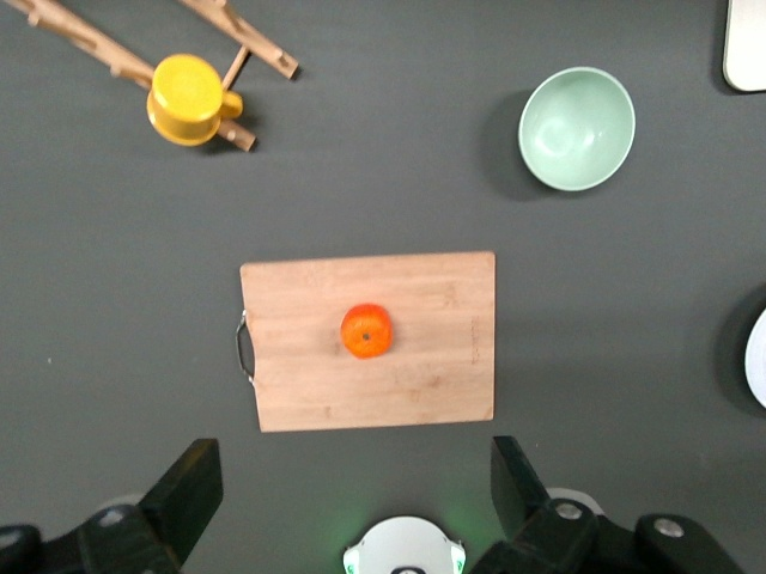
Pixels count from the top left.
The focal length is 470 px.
**Question:** In terms of actual size, which is smaller: the wooden cutting board at 435,377 or the mint-green bowl at 578,116?
Options: the mint-green bowl | the wooden cutting board
**Answer:** the mint-green bowl

**Question:** Which way should someone move the mint-green bowl at 578,116 so it appears centred left-to-right in the photo, with the camera unchanged?
Options: right | left
**Answer:** left

**Question:** Relative to the wooden cutting board at 435,377, tell me if the mint-green bowl at 578,116 is right or left in the image.
Options: right | left
**Answer:** right

**Question:** Is the yellow cup at 187,102 less than 2.2 inches wide?
Options: No | Yes
**Answer:** No

**Question:** Given that the wooden cutting board at 435,377 won't move, must the yellow cup at 187,102 go left or right to reach it?
Options: left | right
**Answer:** right

**Question:** To reach the wooden cutting board at 435,377 in this image, which way should the yellow cup at 187,102 go vertically?
Options: down | up
**Answer:** down

**Question:** For reaching the mint-green bowl at 578,116, does the wooden cutting board at 435,377 go up or down in the picture?
Options: up | down
**Answer:** up

